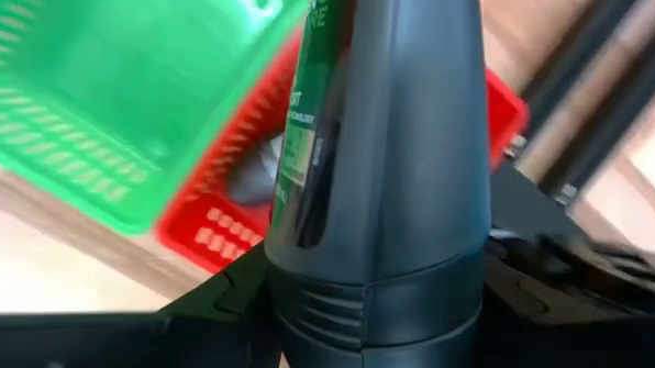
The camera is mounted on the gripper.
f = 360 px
For the spot at pixel (581, 151) versus the dark bottle at pixel (391, 146), the deeper object is the spot at pixel (581, 151).
The Euclidean distance from the red bin at pixel (210, 229) to the dark bottle at pixel (391, 146) measures 135 millimeters.
The red bin at pixel (210, 229) is at a depth of 171 millimeters.
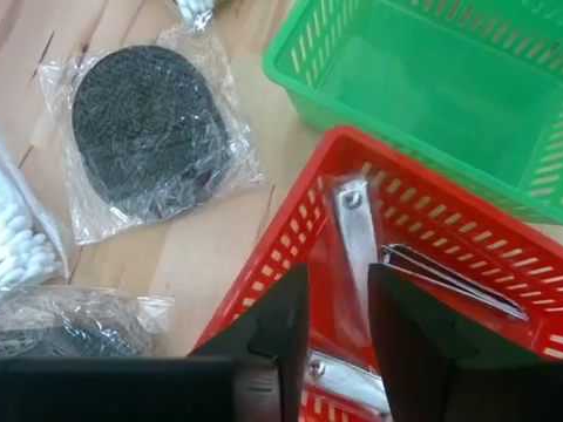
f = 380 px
For the red bin at pixel (494, 281) versus the spot at pixel (155, 48), the deeper object is the spot at pixel (155, 48).
The Euclidean distance from the spot at pixel (155, 48) to the red bin at pixel (494, 281) measures 212 millimeters.
The spot at pixel (346, 90) is at a depth of 209 millimeters.
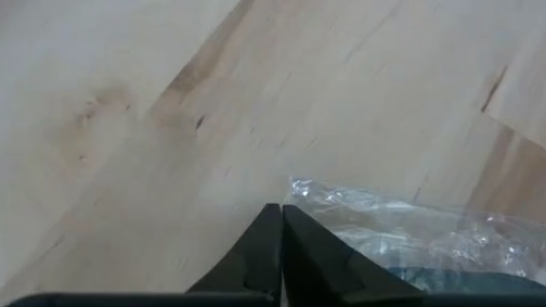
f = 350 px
The Euclidean distance from the spot at pixel (1, 272) to the spot at pixel (11, 184) measures 22 millimeters.
The spot at pixel (156, 265) is at a depth of 87 millimeters.
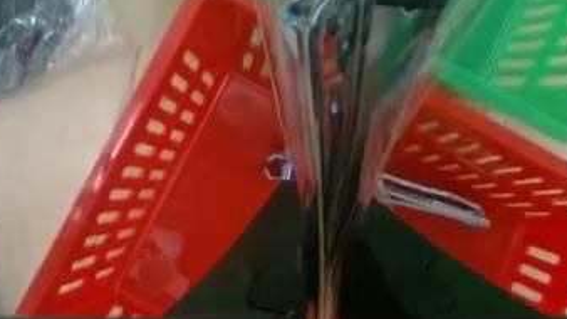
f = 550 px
The Euclidean distance from the spot at pixel (170, 131) to the red slotted plastic bin at pixel (239, 163) measures 35 millimeters.
The red slotted plastic bin at pixel (239, 163) is at a depth of 194 millimeters.
